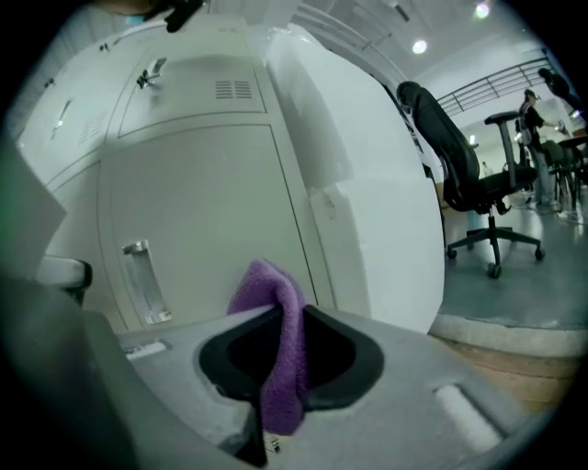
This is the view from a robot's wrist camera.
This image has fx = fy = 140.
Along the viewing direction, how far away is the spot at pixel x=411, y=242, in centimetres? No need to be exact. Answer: Roughly 24 centimeters
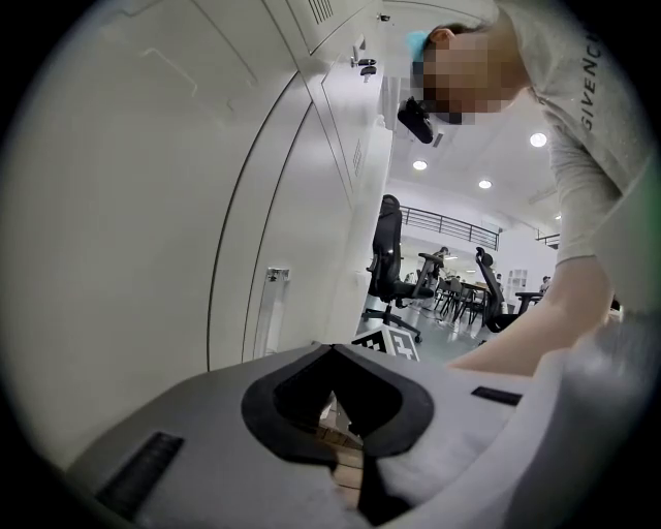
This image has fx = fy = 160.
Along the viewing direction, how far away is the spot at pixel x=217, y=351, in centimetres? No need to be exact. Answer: Roughly 8 centimeters
